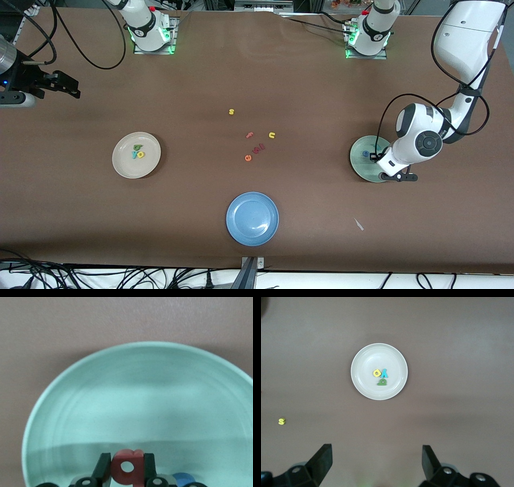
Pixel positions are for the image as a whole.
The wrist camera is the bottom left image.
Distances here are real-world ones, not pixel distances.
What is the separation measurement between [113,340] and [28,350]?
0.068 meters

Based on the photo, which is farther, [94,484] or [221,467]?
[221,467]

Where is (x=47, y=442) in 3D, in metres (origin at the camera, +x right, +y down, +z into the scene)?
(-0.062, 0.040, 0.171)

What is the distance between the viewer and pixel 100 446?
6.98 inches

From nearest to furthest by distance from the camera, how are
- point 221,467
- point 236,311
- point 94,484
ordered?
point 94,484
point 236,311
point 221,467

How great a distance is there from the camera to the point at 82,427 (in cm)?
17.4

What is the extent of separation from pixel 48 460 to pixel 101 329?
112 mm

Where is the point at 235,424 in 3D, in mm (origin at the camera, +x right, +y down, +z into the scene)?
(83, 24, 156)

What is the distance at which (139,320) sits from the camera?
15.1 cm

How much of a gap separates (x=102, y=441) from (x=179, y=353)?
94 mm

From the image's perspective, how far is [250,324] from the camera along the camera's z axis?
14.3 centimetres

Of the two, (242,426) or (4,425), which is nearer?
(242,426)

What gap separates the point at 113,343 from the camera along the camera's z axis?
158mm

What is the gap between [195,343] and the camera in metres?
0.151

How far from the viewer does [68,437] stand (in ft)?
0.579

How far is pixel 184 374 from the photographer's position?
14.9 centimetres

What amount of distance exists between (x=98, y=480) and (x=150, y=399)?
68 millimetres

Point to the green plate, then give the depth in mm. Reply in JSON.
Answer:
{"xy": [155, 410], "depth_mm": 164}
